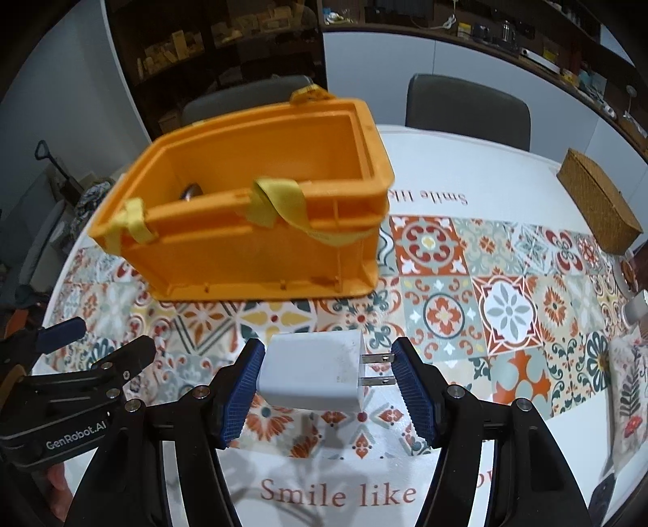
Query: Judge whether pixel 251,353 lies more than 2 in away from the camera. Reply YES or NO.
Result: YES.
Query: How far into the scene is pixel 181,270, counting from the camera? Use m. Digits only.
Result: 0.239
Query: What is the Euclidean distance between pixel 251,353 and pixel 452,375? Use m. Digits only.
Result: 0.207
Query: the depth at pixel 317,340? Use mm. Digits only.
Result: 106
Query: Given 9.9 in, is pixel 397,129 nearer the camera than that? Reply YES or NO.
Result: NO.
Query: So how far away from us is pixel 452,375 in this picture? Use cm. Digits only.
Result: 21.6
